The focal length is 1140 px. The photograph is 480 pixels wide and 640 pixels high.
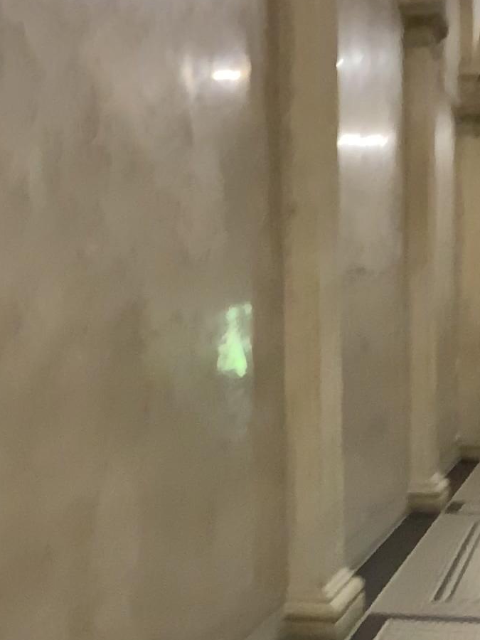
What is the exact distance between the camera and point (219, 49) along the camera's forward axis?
4643mm

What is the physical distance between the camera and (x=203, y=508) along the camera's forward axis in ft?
14.3

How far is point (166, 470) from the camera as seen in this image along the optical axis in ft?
13.0

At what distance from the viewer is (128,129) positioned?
3.71 m

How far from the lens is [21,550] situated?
293cm

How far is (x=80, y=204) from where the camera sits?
3.33 m

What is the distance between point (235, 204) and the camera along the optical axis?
4.82m
